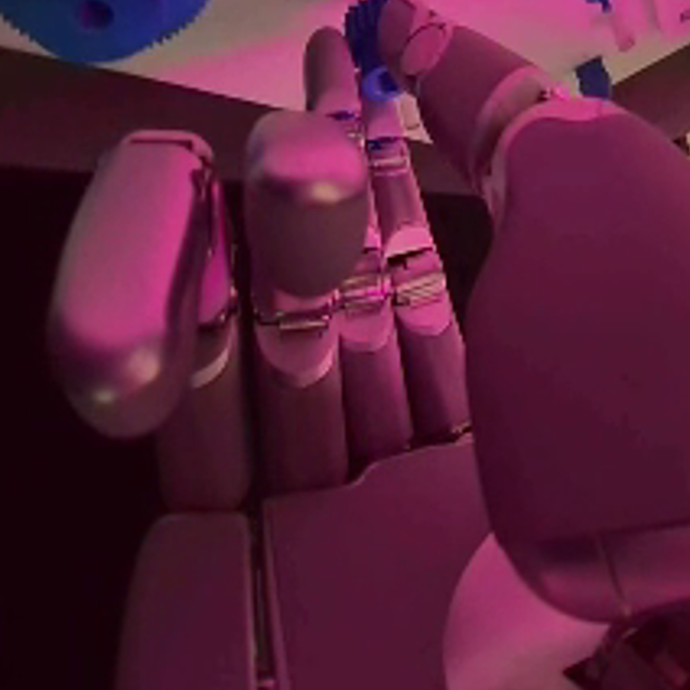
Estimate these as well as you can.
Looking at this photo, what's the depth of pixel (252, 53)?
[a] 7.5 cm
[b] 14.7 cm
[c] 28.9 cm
b

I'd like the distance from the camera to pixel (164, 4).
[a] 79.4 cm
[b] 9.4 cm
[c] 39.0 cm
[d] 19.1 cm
b

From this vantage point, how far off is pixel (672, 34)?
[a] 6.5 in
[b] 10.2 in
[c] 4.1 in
a

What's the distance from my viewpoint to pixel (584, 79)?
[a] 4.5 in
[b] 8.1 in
b

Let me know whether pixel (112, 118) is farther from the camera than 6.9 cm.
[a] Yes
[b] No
a

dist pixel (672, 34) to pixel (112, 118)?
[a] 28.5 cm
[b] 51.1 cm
a

